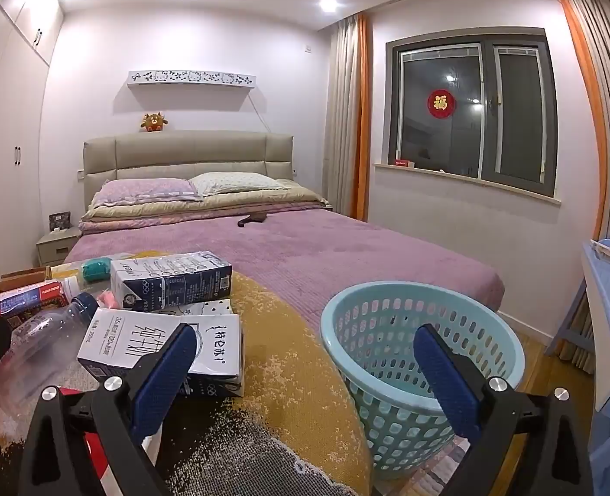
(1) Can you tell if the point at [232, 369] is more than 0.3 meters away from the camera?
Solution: No.
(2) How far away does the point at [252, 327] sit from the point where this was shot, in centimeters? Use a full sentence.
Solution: The point at [252, 327] has a depth from the camera of 25.0 centimeters.
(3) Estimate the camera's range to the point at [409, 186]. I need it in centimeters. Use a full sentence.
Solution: Seen from the camera, the point at [409, 186] lies at a depth of 205.4 centimeters.
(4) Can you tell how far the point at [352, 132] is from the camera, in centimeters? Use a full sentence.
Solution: The camera is separated from the point at [352, 132] by 230.6 centimeters.
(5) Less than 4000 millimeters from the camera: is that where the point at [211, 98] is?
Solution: Yes.
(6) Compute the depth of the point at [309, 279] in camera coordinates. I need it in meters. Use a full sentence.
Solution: The distance between the lens and the point at [309, 279] is 0.816 meters.
